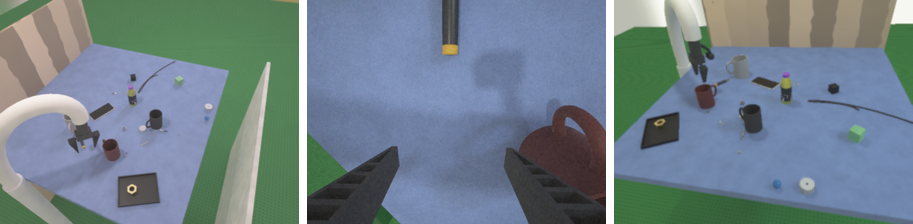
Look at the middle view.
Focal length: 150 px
Operator: how much do we translate the arm in the plane normal to the approach direction to target the marker
Robot: Left: 2 millimetres / up: 108 millimetres
Operator: What forward advance puts the fingertips level with the marker?
Robot: Roughly 65 millimetres
